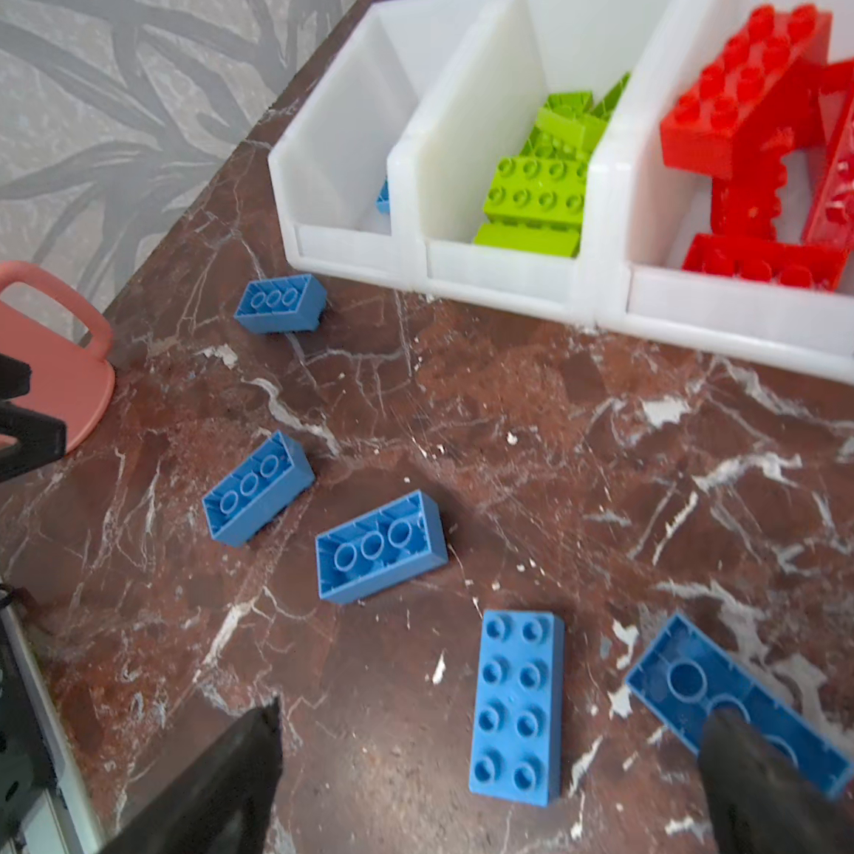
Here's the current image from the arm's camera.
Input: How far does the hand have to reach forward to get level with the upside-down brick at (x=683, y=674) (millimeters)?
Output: 64 millimeters more.
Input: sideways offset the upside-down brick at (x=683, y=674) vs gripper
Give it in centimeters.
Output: For the upside-down brick at (x=683, y=674): 7.4 centimeters to the right.
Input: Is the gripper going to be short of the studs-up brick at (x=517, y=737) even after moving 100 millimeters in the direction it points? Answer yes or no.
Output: No.
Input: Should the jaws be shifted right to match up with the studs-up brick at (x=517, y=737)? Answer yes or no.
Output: Yes.
